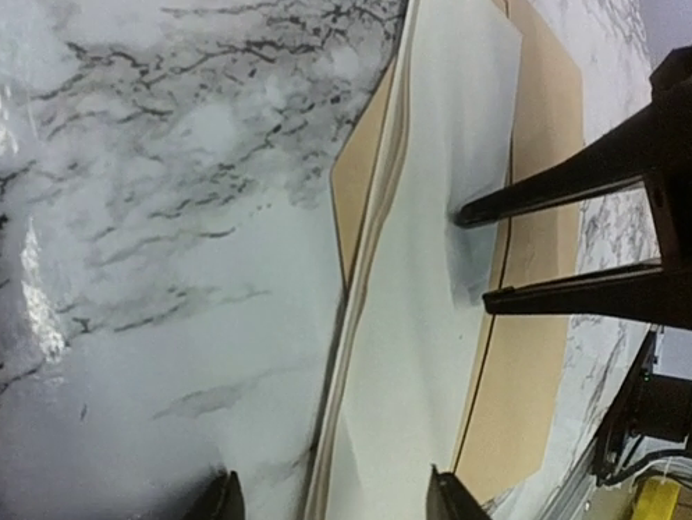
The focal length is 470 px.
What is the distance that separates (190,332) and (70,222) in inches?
1.24

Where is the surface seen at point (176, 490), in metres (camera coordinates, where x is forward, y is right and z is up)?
(0.086, -0.035, -0.048)

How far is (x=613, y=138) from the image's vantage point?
0.112m

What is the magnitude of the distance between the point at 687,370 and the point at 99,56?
2.391ft

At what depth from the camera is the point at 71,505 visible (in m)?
0.071

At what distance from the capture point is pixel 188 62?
0.271ft

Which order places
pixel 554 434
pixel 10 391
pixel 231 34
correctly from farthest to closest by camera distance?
pixel 554 434, pixel 231 34, pixel 10 391

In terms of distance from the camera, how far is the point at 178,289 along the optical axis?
0.281 feet

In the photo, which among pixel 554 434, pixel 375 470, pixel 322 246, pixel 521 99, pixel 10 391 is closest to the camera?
pixel 10 391

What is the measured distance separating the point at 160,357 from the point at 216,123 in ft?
0.154

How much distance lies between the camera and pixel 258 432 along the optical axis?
0.100 metres

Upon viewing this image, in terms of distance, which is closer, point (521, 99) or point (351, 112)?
point (351, 112)

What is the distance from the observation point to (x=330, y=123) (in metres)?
0.109

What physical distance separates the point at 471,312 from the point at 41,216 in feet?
0.433

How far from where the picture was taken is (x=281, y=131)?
0.099 m

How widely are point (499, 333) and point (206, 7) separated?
0.147 m

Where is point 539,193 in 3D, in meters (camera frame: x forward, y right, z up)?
(0.128, 0.056, 0.019)

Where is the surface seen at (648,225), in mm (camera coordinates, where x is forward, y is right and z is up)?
(379, 284, 31)

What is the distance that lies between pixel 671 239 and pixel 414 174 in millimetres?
97

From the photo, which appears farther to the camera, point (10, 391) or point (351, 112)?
point (351, 112)

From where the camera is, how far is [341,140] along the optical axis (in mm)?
111

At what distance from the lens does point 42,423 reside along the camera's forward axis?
0.068 metres

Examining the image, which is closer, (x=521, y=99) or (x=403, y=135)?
(x=403, y=135)
